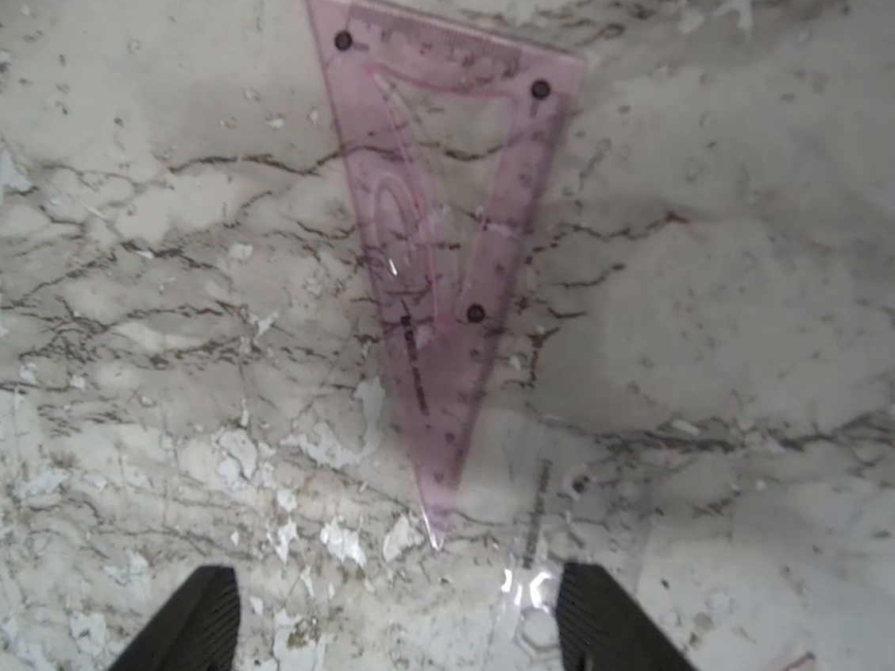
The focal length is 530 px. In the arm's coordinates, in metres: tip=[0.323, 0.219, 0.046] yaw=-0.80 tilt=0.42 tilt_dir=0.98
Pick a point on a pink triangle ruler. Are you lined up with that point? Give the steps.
Pink triangle ruler: at (441, 303)
Going straight down, the gripper lands at: (401, 505)
Error right in the picture: about 0.009 m
Error up in the picture: about 0.048 m
Picture right, in the arm's axes = (cos(yaw), sin(yaw)) = (cos(-0.80), sin(-0.80)) = (0.697, -0.717)
Picture up, in the arm's axes = (-sin(yaw), cos(yaw)) = (0.717, 0.697)
Move = error right * picture right + error up * picture up = 0.009 * (0.697, -0.717) + 0.048 * (0.717, 0.697) = (0.041, 0.027) m
Goal = tip + move = (0.323, 0.219) + (0.041, 0.027) = (0.364, 0.246) m
Length of the move = sqrt(0.041^2 + 0.027^2) = 0.049 m
Lined up (within 0.02 m)? 0.049 >= 0.02, so no
